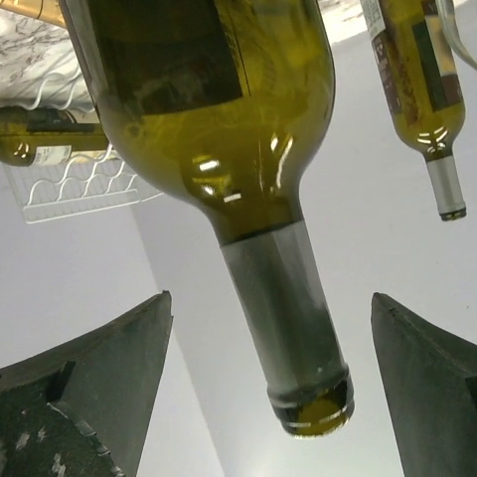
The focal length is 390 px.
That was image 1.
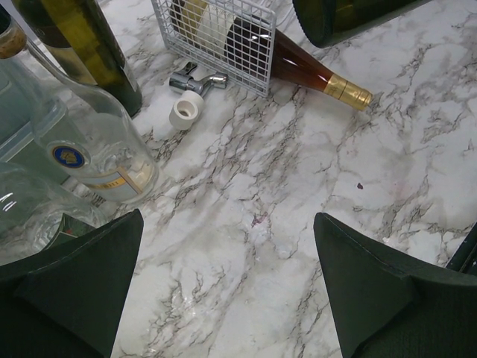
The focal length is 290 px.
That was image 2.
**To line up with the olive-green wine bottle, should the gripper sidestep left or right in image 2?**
right

